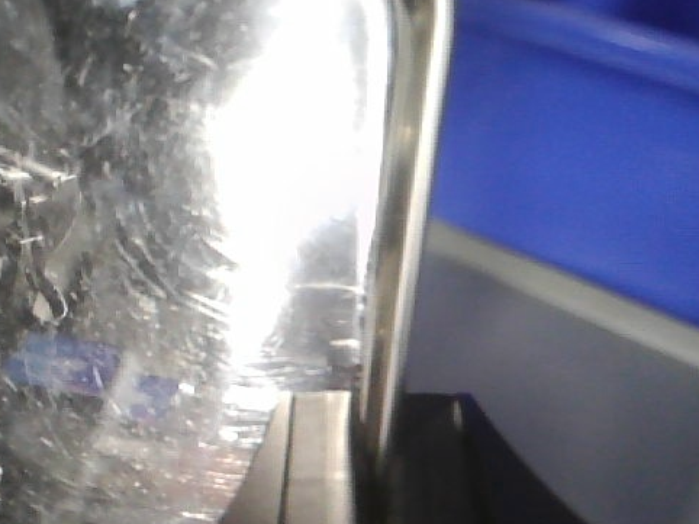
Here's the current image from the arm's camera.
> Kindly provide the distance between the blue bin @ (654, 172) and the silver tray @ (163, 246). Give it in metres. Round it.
0.28 m.
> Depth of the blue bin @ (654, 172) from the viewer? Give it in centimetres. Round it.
35 cm.
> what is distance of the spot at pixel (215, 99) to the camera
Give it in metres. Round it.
0.15 m.
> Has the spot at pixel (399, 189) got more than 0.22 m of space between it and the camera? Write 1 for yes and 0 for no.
0
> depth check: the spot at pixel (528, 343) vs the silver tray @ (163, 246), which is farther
The spot at pixel (528, 343).
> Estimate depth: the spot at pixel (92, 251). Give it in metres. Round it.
0.16 m.
